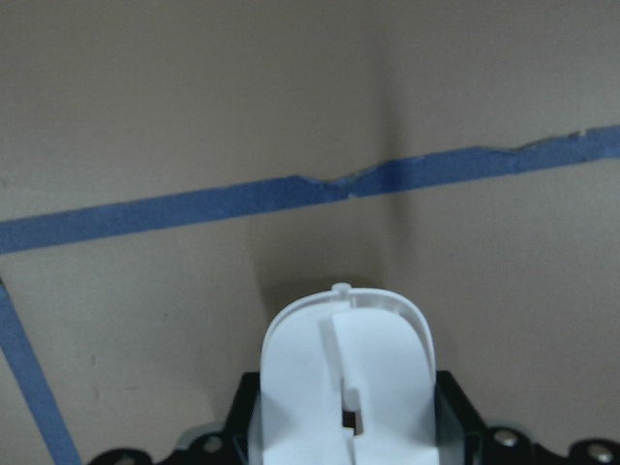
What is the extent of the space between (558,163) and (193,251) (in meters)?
0.114

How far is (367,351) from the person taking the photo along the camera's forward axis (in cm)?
13.2

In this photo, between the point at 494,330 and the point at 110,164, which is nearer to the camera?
the point at 110,164

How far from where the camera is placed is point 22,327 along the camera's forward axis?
0.482 ft

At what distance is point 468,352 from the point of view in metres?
0.157

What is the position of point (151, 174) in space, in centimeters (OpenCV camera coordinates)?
(-4.7, -1.7, 13.2)

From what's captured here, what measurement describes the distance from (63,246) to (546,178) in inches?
5.87

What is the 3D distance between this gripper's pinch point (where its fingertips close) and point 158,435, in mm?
70

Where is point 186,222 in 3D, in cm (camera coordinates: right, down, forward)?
(-3.8, -0.3, 13.7)

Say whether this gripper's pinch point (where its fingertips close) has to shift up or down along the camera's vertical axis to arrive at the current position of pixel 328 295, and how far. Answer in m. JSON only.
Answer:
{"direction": "up", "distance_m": 0.039}

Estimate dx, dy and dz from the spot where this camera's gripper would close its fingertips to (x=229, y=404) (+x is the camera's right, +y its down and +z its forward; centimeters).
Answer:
(-4.1, 0.4, 0.0)

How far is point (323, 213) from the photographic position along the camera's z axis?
0.138m

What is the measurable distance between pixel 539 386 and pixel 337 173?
109mm

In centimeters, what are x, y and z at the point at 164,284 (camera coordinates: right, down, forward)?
(-4.7, 1.7, 14.4)

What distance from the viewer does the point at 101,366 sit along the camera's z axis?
0.153 m

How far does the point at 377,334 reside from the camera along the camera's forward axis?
0.431ft

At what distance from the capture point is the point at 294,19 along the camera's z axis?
11.9 cm

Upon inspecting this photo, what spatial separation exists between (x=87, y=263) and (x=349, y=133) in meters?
0.090

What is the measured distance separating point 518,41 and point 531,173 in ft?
0.126

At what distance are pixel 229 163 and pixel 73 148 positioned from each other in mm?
44

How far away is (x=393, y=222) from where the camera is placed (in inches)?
5.50

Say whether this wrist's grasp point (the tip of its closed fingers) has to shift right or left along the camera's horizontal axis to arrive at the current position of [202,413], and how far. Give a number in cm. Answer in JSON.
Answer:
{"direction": "left", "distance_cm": 5.1}

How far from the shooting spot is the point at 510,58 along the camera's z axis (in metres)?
0.125

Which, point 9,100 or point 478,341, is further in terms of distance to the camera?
point 478,341

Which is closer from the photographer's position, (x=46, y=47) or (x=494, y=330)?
(x=46, y=47)
